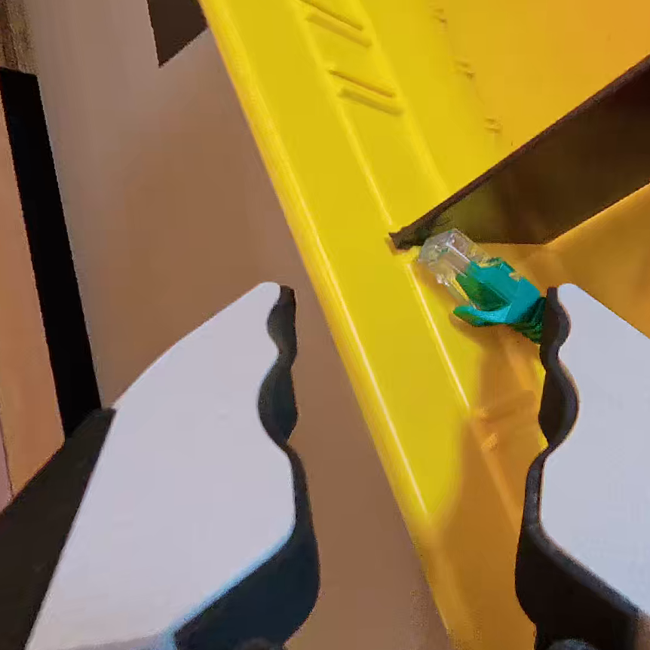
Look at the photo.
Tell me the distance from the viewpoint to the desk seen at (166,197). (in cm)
about 34.0 centimeters

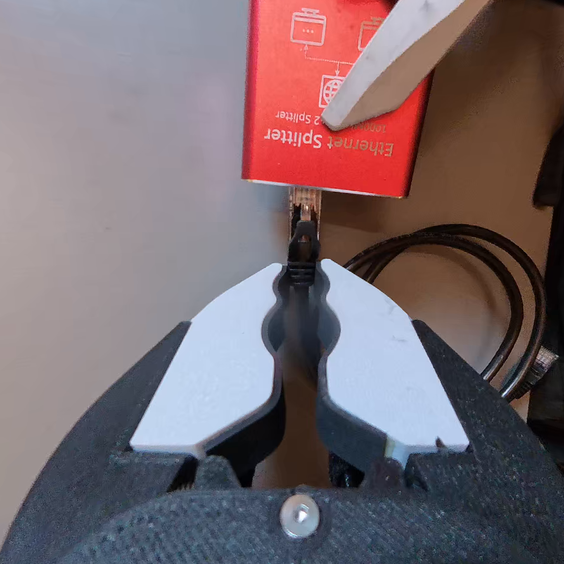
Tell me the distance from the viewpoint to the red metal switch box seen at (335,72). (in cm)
about 10.0 centimeters

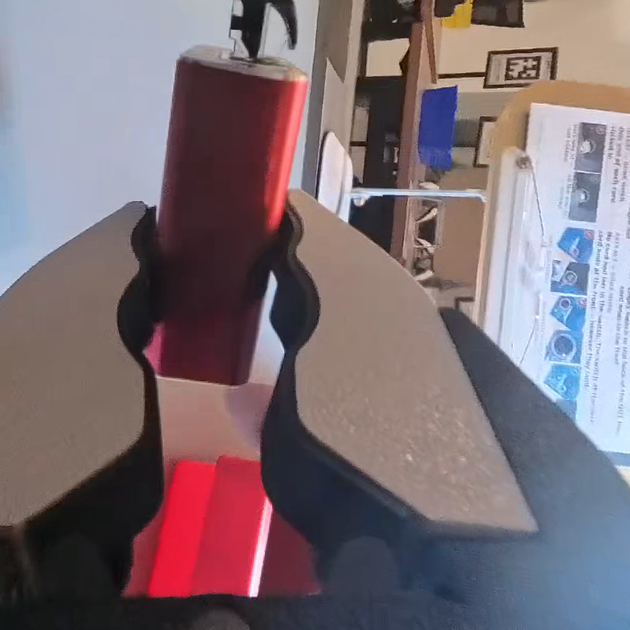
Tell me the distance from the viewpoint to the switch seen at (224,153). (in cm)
about 10.0 centimeters

